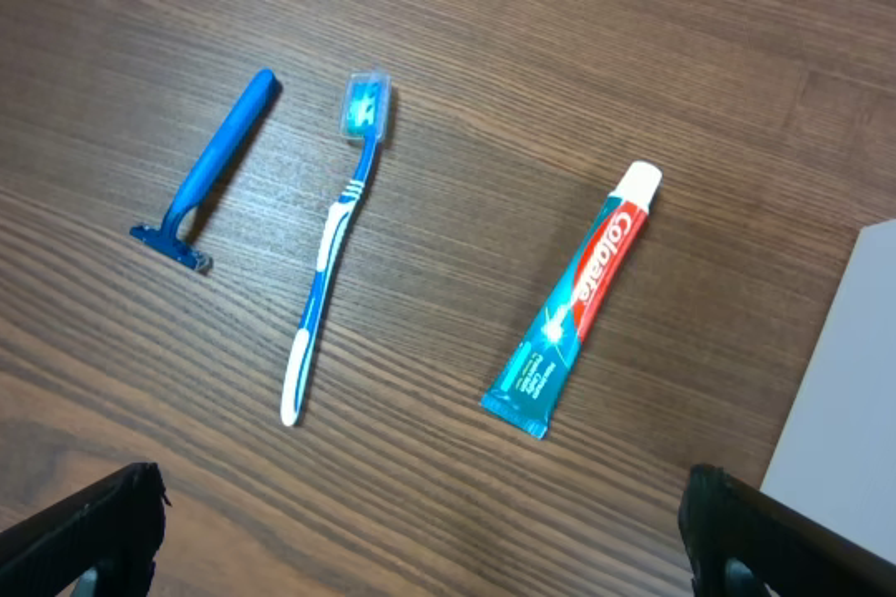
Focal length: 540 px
* **jaw tip to the toothpaste tube at column 521, row 395 distance:** 17.6 centimeters
* **TCP to the toothbrush at column 364, row 115 along tool axis:** 21.7 centimeters
* **the toothbrush at column 364, row 115 in-plane TCP correction:** 3.1 centimeters to the left / 3.6 centimeters up
* **the blue razor at column 156, row 237 left-right offset from the fingertips:** 13.9 centimeters to the left
* **the blue razor at column 156, row 237 range from camera:** 27.8 centimeters
